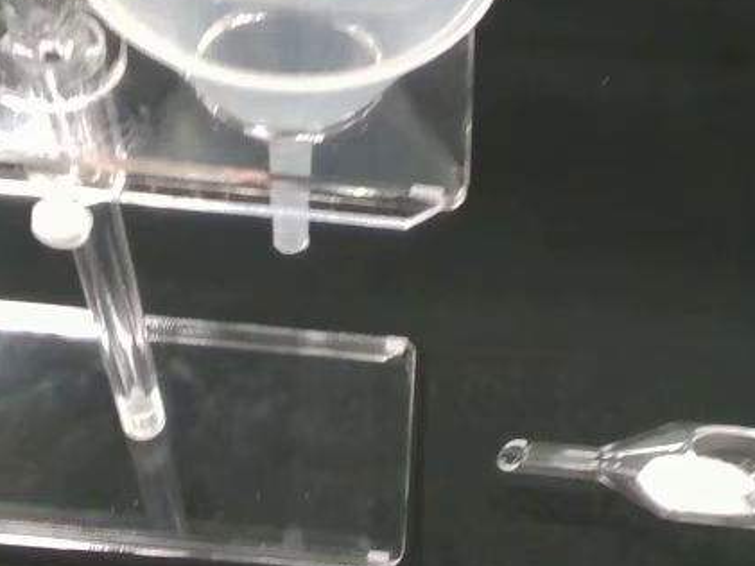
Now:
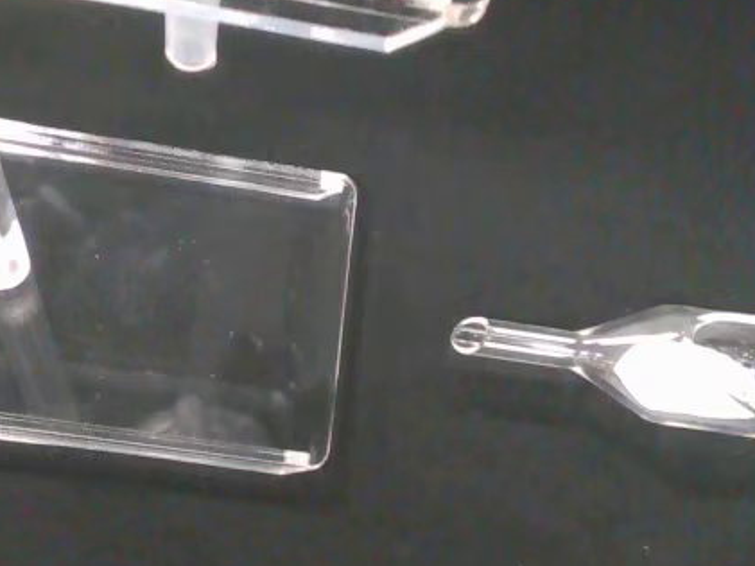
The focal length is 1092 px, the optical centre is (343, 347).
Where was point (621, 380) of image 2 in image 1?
[642, 487]
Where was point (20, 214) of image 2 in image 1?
[159, 382]
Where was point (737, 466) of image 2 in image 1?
[748, 553]
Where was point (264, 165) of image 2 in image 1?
[341, 337]
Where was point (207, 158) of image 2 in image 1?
[296, 334]
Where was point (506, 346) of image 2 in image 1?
[541, 463]
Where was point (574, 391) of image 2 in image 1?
[602, 496]
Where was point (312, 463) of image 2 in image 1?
[391, 561]
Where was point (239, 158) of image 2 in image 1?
[321, 332]
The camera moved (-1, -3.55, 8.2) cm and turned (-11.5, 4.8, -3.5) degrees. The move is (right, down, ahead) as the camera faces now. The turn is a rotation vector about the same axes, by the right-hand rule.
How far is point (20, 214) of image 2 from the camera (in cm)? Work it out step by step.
In image 1: (159, 382)
Lens distortion: small
With the camera's turn undone = (159, 382) rotated by (11.5, -4.8, 3.5) degrees = (65, 145)
Shift in y = 145 − 214 = -69 px
Pixels from centre = 145 − 347 = -202 px
Depth = (focal length × move down − pixels from centre × move ahead) ÷ shift = (1092 × (-3.55) − (-202) × 8.2) ÷ (-69) = (-3876.6 − (-1656.4)) ÷ (-69) = -2220.2 ÷ (-69) = 32.2 cm
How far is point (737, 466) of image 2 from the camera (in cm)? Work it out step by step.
In image 1: (748, 553)
Lens distortion: small
With the camera's turn undone = (748, 553) rotated by (11.5, -4.8, 3.5) degrees = (634, 349)
Shift in y = 349 − 466 = -117 px
Pixels from centre = 349 − 347 = 2 px
Depth = (focal length × move down − pixels from centre × move ahead) ÷ shift = (1092 × (-3.55) − 2 × 8.2) ÷ (-117) = (-3876.6 − 16.4) ÷ (-117) = -3893 ÷ (-117) = 33.3 cm
